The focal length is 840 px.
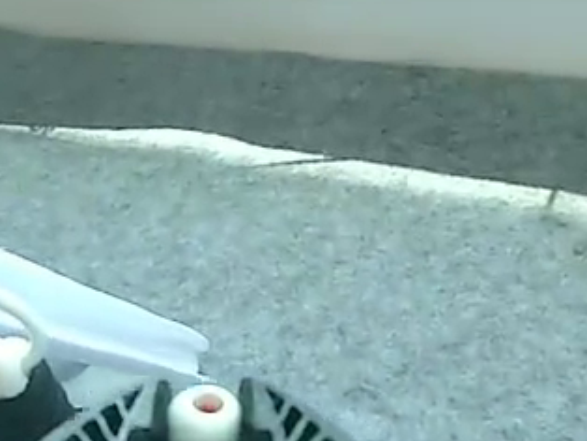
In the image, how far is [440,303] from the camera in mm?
355

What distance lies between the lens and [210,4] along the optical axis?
552mm

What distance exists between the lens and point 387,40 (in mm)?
503

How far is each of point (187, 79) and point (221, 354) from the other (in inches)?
9.54

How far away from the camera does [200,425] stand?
123mm

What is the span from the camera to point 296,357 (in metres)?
0.35

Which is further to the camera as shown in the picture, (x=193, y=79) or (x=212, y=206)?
(x=193, y=79)

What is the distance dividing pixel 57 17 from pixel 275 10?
0.20 m

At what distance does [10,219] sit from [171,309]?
0.14m

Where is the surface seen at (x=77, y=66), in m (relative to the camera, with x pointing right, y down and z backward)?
(-0.152, -0.109, -0.591)

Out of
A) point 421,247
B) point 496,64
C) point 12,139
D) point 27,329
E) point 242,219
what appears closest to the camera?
point 27,329

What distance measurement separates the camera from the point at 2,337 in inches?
6.75

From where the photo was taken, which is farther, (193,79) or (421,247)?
(193,79)

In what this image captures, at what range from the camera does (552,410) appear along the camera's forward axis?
30.6 cm

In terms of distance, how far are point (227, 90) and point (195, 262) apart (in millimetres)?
155

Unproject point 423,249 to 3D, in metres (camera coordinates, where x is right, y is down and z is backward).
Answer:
(0.058, 0.013, -0.381)

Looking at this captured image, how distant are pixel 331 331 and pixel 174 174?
156mm

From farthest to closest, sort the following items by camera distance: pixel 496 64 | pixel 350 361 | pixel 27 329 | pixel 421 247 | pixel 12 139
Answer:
pixel 12 139, pixel 496 64, pixel 421 247, pixel 350 361, pixel 27 329

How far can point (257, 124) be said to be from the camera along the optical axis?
48.7cm

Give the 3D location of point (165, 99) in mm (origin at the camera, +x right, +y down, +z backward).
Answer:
(-81, -76, -530)

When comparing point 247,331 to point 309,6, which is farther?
point 309,6

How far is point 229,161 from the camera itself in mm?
464

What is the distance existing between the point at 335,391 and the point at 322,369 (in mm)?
13
